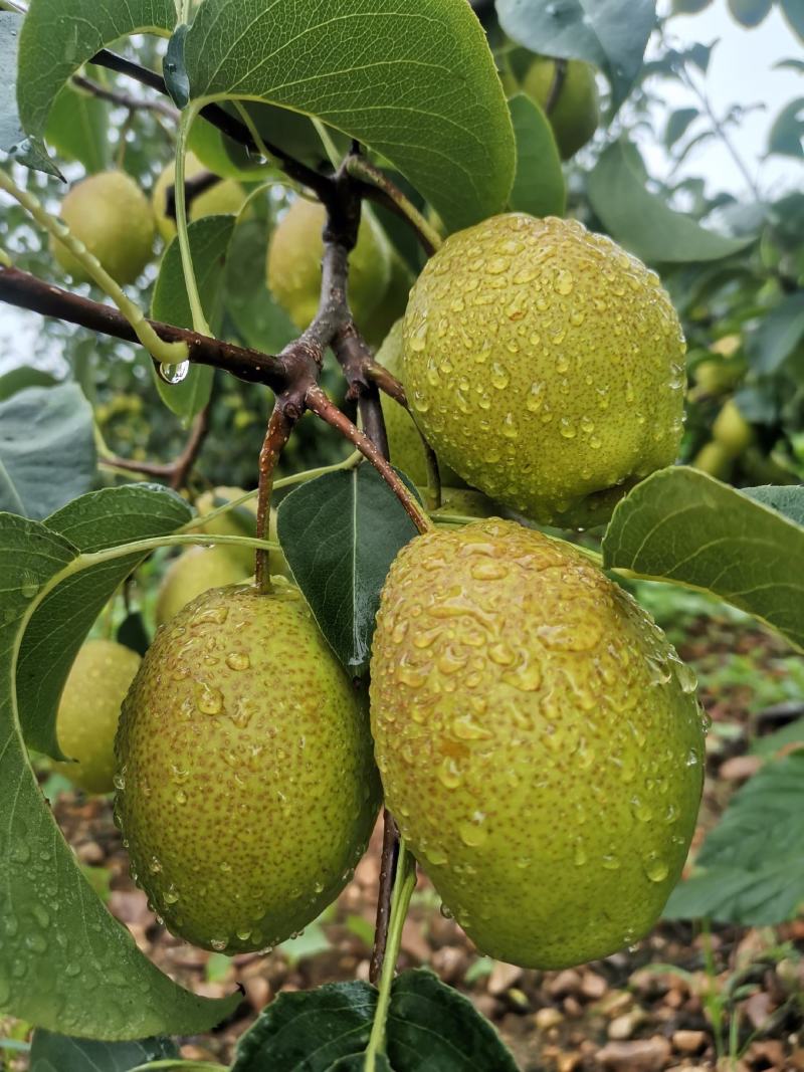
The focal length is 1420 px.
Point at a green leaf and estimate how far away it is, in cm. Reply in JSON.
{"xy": [83, 593], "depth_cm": 33.1}
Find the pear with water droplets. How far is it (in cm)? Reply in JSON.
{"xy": [532, 740], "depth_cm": 28.0}
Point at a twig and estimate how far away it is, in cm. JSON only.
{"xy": [267, 472], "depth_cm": 32.8}
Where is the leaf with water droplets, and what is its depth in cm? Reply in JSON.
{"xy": [344, 553], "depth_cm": 33.7}
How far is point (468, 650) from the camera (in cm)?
28.6
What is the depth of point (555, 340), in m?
0.32
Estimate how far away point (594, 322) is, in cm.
32.0
